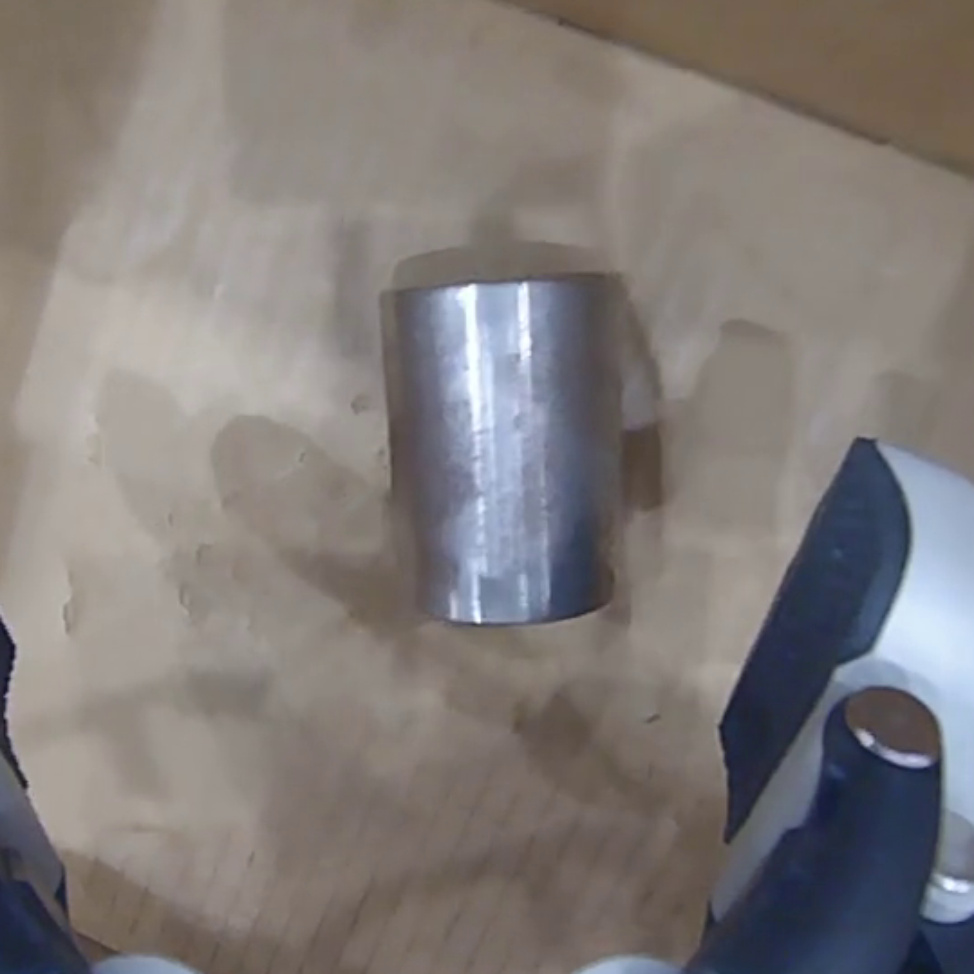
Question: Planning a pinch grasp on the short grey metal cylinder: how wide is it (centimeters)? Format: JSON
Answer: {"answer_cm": 3.6}

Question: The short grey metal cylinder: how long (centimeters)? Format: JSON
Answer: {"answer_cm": 5.3}

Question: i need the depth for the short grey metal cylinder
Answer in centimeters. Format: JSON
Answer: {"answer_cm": 13.3}

